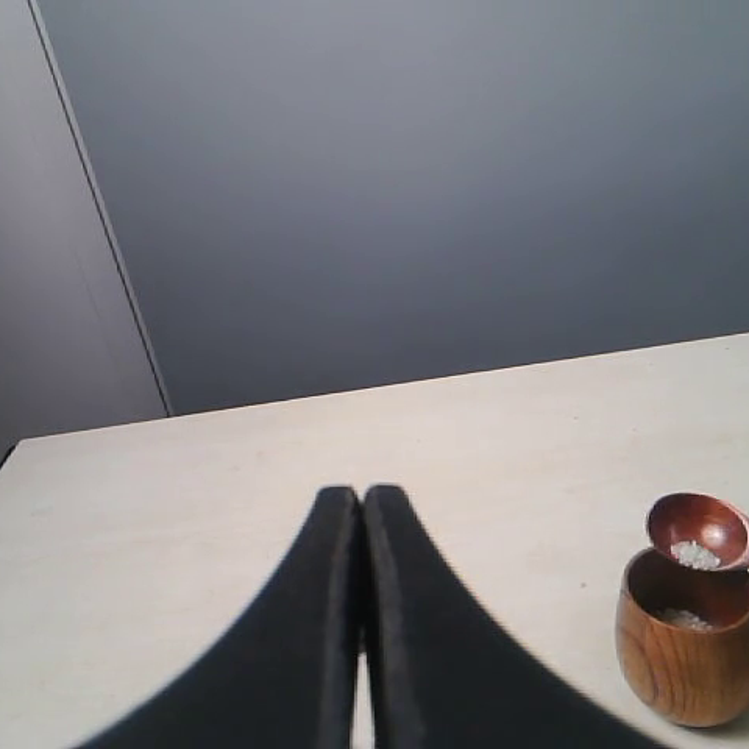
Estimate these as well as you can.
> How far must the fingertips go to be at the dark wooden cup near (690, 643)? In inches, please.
13.0
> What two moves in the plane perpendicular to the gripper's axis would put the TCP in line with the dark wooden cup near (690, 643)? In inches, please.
right: 6.5, down: 7.9
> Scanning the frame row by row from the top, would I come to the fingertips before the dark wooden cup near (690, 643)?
yes
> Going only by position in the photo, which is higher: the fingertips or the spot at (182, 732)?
the fingertips
